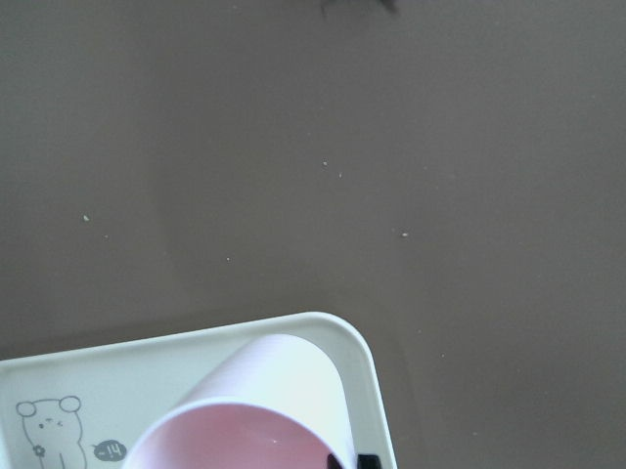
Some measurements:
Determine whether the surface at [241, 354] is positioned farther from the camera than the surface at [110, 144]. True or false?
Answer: False
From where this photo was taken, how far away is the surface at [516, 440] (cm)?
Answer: 25.6 centimeters
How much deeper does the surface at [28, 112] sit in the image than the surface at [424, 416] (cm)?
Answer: 4.6 centimeters
